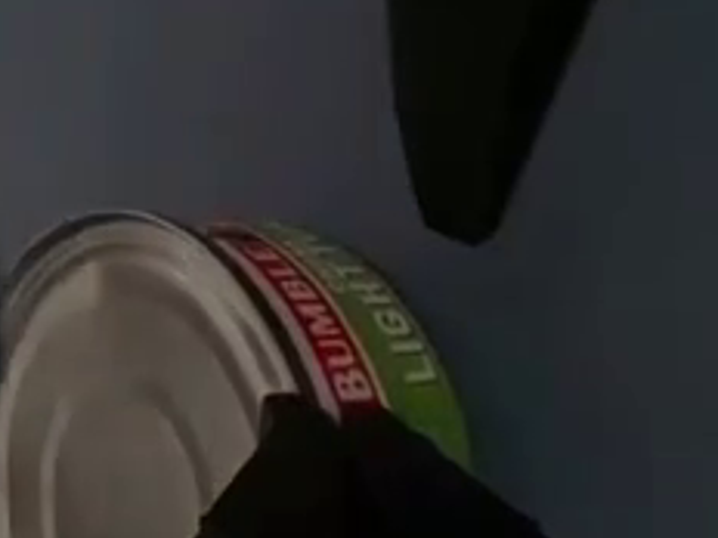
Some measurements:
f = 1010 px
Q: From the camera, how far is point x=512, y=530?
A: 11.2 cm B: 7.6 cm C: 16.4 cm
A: B
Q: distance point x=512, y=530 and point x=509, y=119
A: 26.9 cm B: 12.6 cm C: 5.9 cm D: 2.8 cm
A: C
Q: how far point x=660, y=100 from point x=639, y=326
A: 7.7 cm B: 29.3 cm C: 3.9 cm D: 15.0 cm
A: C
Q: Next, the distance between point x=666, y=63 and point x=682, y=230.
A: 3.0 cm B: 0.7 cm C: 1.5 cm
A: A
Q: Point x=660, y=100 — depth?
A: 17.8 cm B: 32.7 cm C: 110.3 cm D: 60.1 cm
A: A
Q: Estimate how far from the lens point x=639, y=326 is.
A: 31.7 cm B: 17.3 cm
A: B
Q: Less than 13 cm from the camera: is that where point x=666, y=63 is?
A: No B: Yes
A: A
